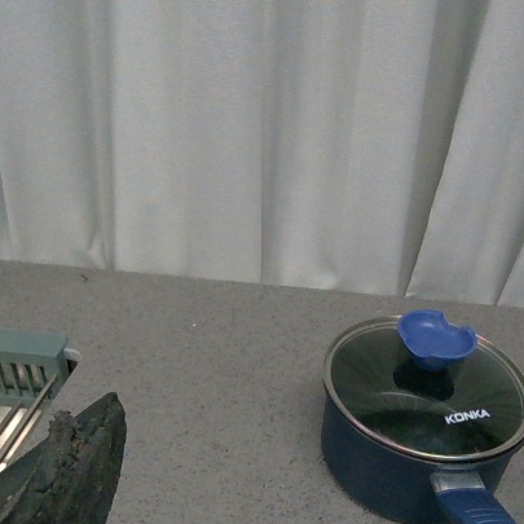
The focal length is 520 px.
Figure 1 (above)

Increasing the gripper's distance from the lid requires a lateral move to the left.
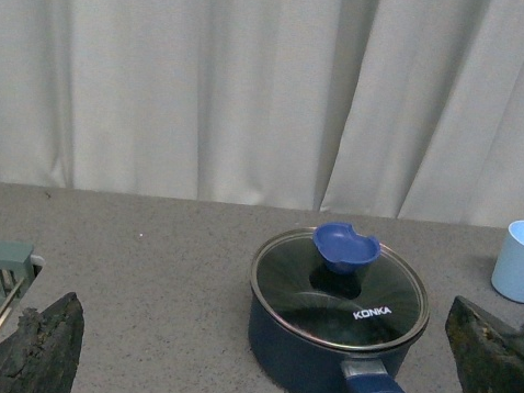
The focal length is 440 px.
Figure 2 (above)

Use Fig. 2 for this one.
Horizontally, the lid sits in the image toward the right.
